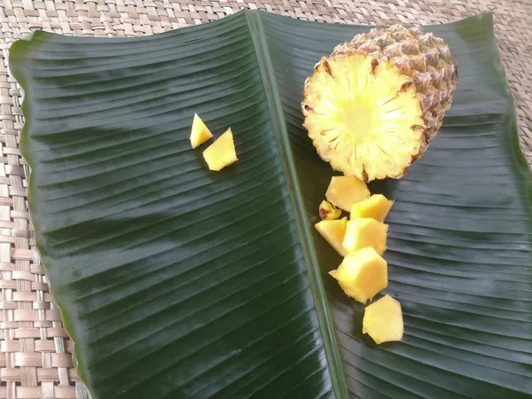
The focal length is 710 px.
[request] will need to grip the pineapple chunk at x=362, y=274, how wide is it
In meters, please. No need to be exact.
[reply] About 0.04 meters.
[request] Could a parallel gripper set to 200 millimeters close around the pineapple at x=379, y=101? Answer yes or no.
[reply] Yes.
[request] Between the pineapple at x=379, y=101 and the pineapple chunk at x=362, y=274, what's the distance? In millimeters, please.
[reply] About 138 millimeters.
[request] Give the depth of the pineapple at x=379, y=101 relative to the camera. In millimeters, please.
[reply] About 563 millimeters.
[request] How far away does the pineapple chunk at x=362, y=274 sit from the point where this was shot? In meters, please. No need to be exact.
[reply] About 0.53 meters.
